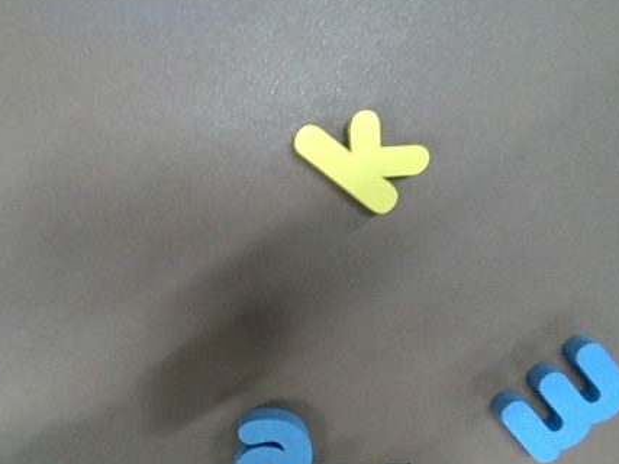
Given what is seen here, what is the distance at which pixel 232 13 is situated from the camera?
6.14 inches

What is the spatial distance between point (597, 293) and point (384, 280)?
0.07 metres

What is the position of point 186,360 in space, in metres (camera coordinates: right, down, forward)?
(-0.038, 0.039, 0.166)

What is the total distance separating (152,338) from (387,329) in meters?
0.07

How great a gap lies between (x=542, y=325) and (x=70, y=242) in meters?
0.14

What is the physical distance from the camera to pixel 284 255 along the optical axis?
165 millimetres

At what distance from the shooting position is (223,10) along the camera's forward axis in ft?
0.51

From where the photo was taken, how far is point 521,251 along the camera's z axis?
0.565 ft

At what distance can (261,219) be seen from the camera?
6.44 inches

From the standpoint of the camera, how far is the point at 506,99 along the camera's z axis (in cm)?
16.6

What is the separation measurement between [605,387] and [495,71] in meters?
0.10

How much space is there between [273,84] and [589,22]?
0.09 m

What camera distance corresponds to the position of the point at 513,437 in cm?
17.9

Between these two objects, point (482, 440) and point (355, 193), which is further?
point (482, 440)

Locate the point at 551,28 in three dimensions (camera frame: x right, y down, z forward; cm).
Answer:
(6.7, -5.6, 16.5)

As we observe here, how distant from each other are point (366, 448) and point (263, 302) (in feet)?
0.19

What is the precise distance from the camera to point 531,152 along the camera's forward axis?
16.9 cm

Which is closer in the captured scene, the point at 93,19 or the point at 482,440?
the point at 93,19

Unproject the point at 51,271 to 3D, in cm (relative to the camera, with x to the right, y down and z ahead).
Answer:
(-7.6, 1.2, 15.9)

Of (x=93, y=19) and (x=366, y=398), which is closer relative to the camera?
(x=93, y=19)

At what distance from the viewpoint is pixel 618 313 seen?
17.8 centimetres
